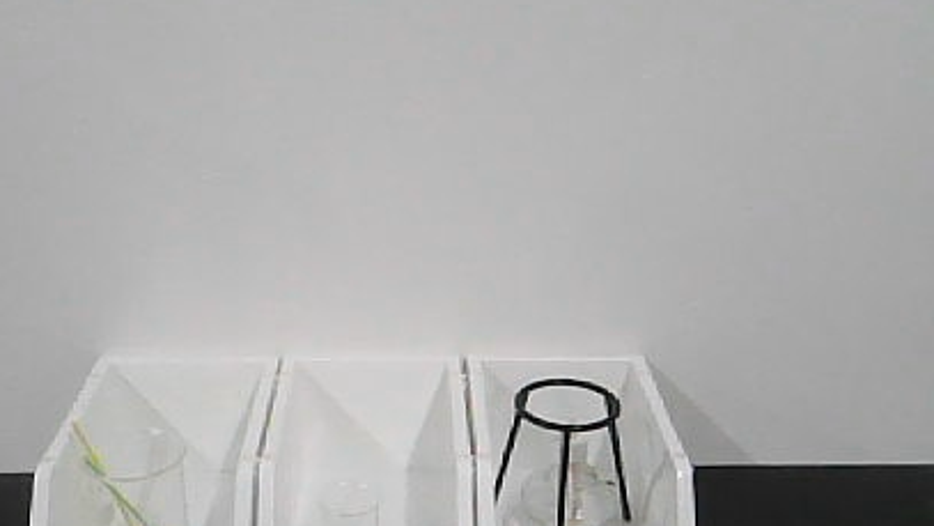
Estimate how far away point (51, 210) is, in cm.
92.2
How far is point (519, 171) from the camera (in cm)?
91.3
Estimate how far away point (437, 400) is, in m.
0.985
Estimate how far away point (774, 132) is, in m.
0.906
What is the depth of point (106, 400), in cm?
94.5
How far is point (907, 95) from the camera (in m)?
0.899
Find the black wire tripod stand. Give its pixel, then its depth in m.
(567, 403), 0.983 m
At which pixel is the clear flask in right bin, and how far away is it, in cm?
(565, 501), 89.6 cm
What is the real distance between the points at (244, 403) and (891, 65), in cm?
59.5
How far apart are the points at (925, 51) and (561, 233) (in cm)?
31.5
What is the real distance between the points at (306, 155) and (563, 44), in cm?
22.0
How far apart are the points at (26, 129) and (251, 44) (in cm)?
19.6
